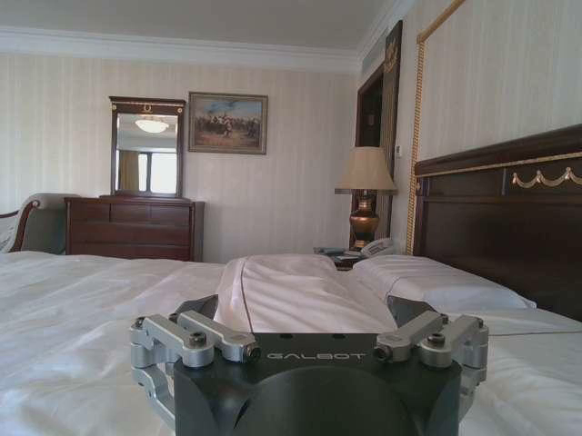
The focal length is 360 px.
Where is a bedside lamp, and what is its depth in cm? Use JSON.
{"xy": [366, 174], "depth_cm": 236.9}
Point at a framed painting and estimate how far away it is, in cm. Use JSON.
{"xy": [227, 122], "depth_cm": 363.2}
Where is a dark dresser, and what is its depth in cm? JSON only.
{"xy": [130, 227], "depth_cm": 319.0}
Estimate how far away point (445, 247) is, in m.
1.717
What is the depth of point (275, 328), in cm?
69.2
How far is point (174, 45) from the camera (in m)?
3.550
